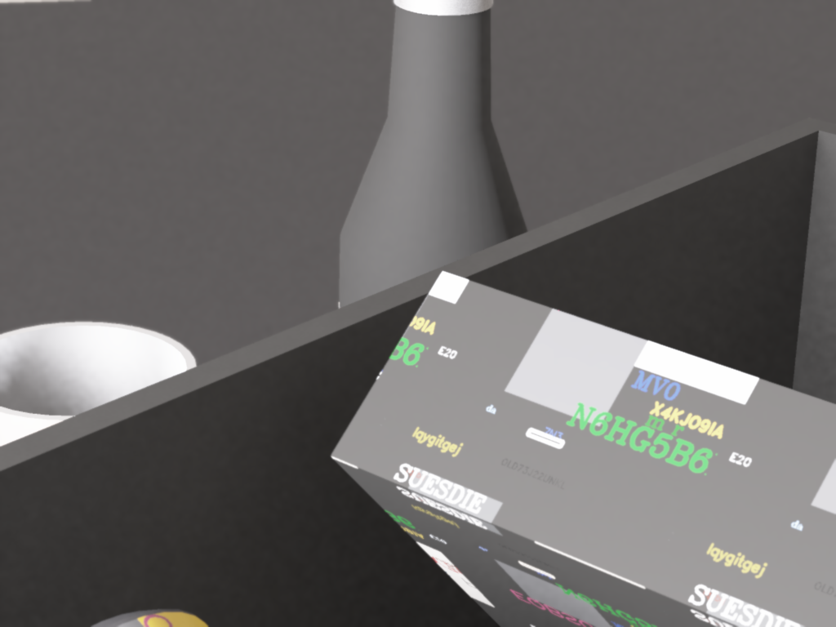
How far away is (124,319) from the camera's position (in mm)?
3341

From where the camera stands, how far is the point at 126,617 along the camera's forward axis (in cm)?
44.1

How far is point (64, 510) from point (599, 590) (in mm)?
120

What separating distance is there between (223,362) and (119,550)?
0.171ft

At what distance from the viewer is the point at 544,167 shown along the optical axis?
13.249ft

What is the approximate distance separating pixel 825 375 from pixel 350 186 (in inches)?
125.63

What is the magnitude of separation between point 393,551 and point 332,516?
31mm

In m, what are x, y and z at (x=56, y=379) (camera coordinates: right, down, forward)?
(-0.113, 0.021, 0.707)

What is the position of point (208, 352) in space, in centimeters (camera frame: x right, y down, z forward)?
(-30.1, 5.6, 324.0)

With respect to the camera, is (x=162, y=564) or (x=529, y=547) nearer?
(x=529, y=547)

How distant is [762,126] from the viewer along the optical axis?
4.297 m

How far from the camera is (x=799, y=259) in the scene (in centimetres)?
73.3

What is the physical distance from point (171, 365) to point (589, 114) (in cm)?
368.8

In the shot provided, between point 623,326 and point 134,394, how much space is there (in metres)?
0.189

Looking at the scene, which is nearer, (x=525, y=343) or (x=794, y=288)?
(x=525, y=343)

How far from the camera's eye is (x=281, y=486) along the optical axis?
557 millimetres

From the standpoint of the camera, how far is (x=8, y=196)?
3.820m

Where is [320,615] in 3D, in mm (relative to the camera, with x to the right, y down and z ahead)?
(-25, 78, 585)

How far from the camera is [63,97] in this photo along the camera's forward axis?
4342 mm

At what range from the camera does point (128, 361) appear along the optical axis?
70.4 cm

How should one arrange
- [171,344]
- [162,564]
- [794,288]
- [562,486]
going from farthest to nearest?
[794,288] → [171,344] → [162,564] → [562,486]

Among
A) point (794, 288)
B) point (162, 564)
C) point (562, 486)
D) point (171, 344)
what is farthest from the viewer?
point (794, 288)
